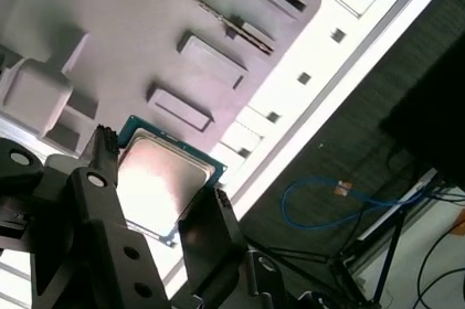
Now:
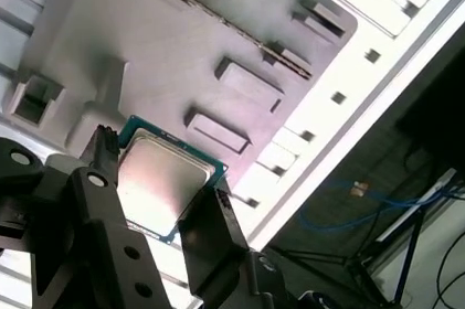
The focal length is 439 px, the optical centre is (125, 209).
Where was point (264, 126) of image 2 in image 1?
[228, 104]
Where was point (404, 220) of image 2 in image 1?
[385, 219]
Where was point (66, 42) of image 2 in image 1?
[24, 10]
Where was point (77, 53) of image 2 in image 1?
[36, 22]
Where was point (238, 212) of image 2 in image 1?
hidden
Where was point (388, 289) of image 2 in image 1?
[368, 289]
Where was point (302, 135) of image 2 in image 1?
[268, 116]
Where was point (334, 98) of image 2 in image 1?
[300, 79]
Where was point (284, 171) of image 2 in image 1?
[249, 153]
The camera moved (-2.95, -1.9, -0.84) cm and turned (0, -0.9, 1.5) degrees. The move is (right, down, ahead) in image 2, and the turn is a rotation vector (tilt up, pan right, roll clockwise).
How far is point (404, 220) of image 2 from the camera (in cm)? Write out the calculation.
In image 1: (385, 219)
Lens distortion: small
Without the rotation = (385, 219) rotated by (0, 0.9, -1.5) degrees = (395, 212)
Parallax in x = 395 - 404 = -9 px, too small to triangulate
Depth ~ 112.7 cm
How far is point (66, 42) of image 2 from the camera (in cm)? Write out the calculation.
In image 1: (24, 10)
Lens distortion: small
Without the rotation = (24, 10) rotated by (0, 0.9, -1.5) degrees = (26, 13)
Parallax in x = 26 - 66 = -40 px
Pixels from centre = 26 - 125 = -99 px
Depth = (focal length * move right - pixels from centre * move ahead) / parallax = (439 * (-2.95) - (-99) * (-0.84)) / (-40) = (-1295.05 - 83.16) / (-40) = -1378.21 / (-40) = 34.5 cm
